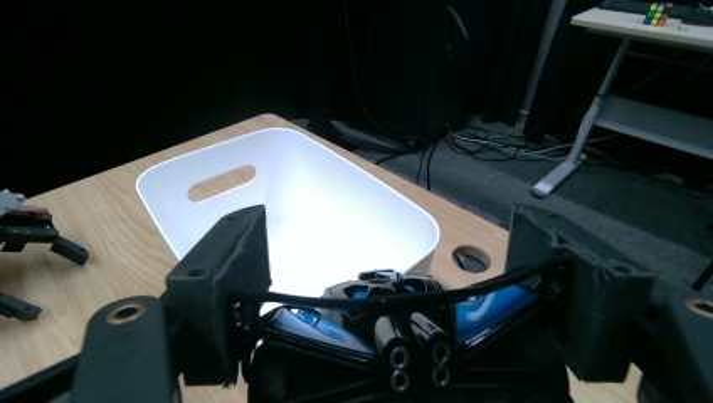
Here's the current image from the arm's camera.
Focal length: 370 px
**Depth reading at the bin @ (295,197)?**
469 mm

**does point (710,230) exceed 3000 mm in distance from the camera
Write 1 for yes and 0 for no.**
0

**Need to know the nearer one: point (698,215) or point (545,111).**
point (698,215)

**Between the bin @ (295,197) and point (295,192), what's the distance?**
7 mm

